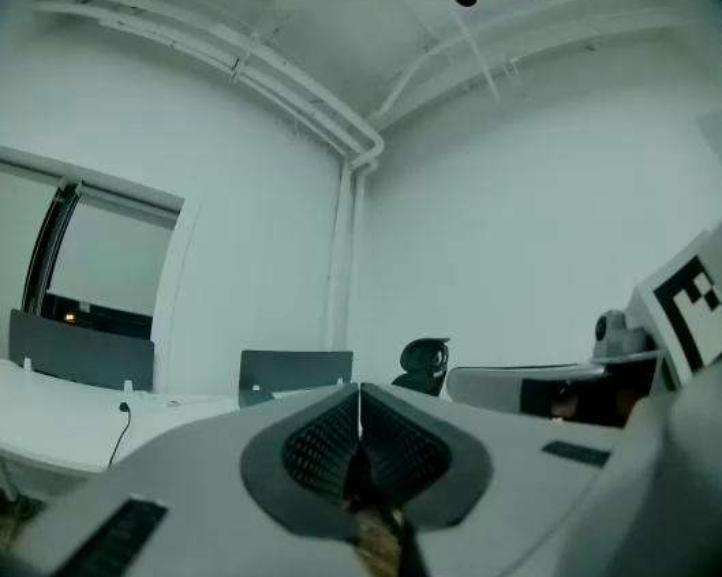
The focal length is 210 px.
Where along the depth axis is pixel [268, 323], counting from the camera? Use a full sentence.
The z-distance from the camera to pixel [268, 323] is 1.230 m.
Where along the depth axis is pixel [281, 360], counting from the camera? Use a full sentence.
The z-distance from the camera to pixel [281, 360] is 1.151 m.
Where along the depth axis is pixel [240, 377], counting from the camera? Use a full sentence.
The z-distance from the camera to pixel [240, 377] is 0.971 m.
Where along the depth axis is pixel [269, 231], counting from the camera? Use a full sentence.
The z-distance from the camera to pixel [269, 231] is 1.293 m.
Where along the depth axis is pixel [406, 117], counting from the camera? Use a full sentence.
The z-distance from the camera to pixel [406, 117] is 1.877 m.
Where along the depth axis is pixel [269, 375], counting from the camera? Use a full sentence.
The z-distance from the camera to pixel [269, 375] is 1.085 m.
